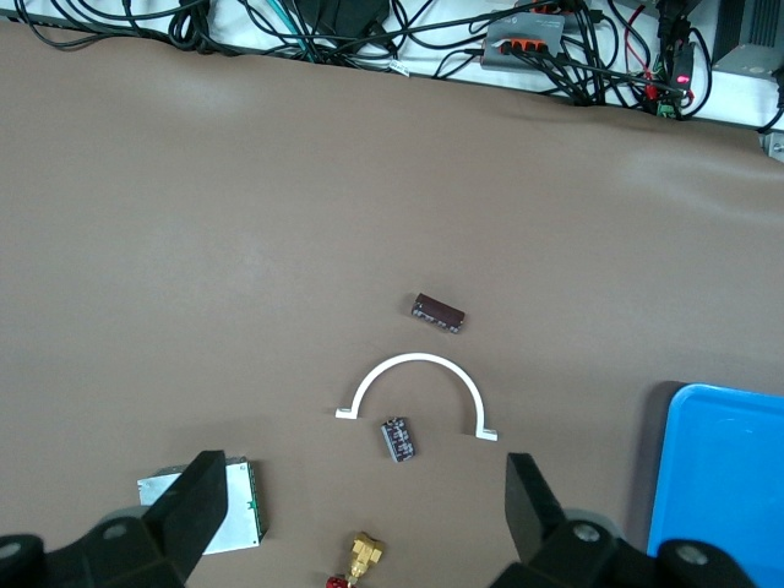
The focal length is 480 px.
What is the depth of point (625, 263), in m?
0.61
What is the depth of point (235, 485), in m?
0.55
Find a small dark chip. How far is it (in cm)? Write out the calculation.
Position in the image: (429, 309)
Opposite edges: (414, 303), (461, 324)
Size in the image = sqrt((461 - 414)^2 + (324 - 303)^2) = 51 px
Actual size: about 6.3 cm
Depth = focal length * actual size / size in the image = 480 * 6.3 / 51 = 59.3 cm
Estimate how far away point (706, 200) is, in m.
0.62
